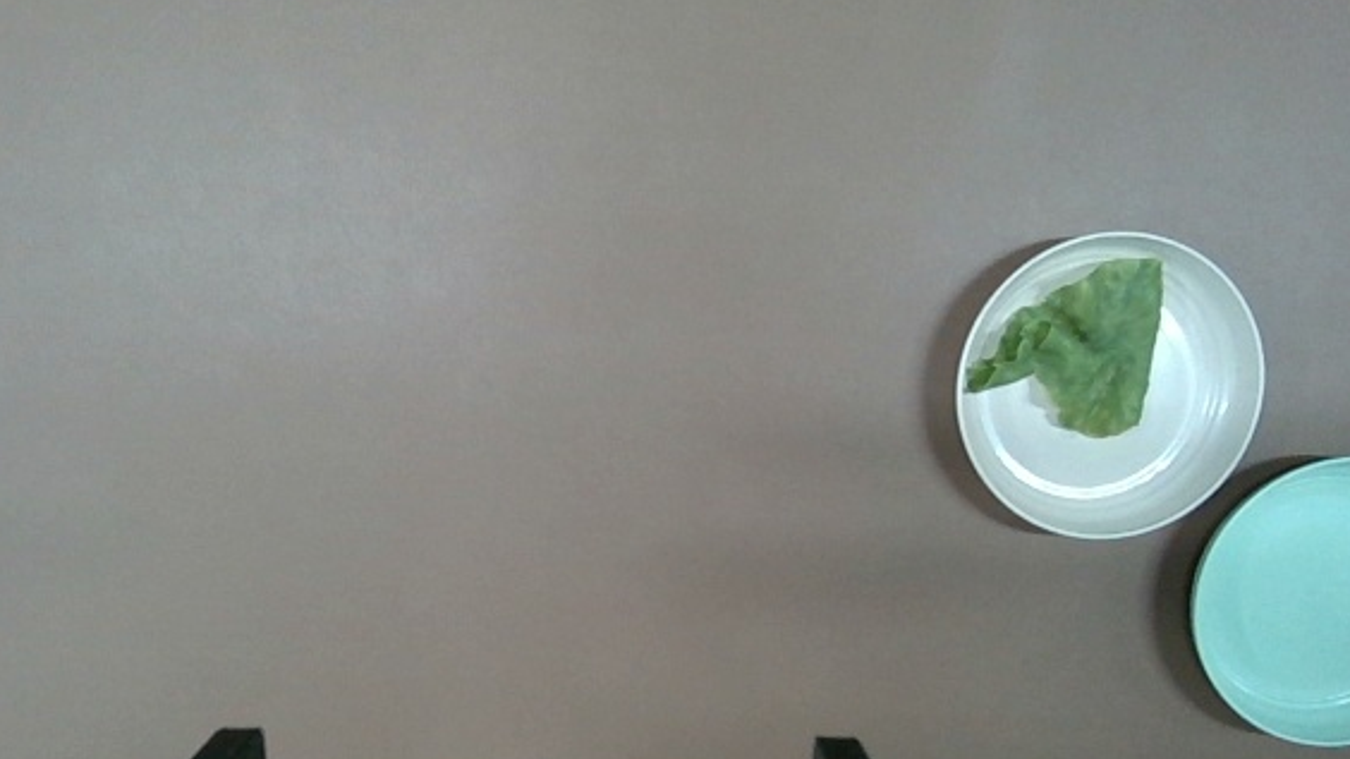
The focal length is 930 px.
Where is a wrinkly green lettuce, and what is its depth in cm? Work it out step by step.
Position in the image: (1087, 338)
Opposite edges: (1006, 328), (1152, 353)
Apparent size = sqrt((1152 - 1006)^2 + (353 - 328)^2) = 148 px
Physical size: about 9.4 cm
Depth = focal length * physical size / apparent size = 930 * 9.4 / 148 = 59.1 cm
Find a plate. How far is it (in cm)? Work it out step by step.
Position in the image: (1073, 482)
Opposite edges: (1109, 233), (1109, 537)
Apparent size = 537 - 233 = 304 px
Physical size: about 19.7 cm
Depth = focal length * physical size / apparent size = 930 * 19.7 / 304 = 60.3 cm
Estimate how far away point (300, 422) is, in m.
0.619
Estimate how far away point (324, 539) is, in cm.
62.9
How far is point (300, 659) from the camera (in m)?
0.640
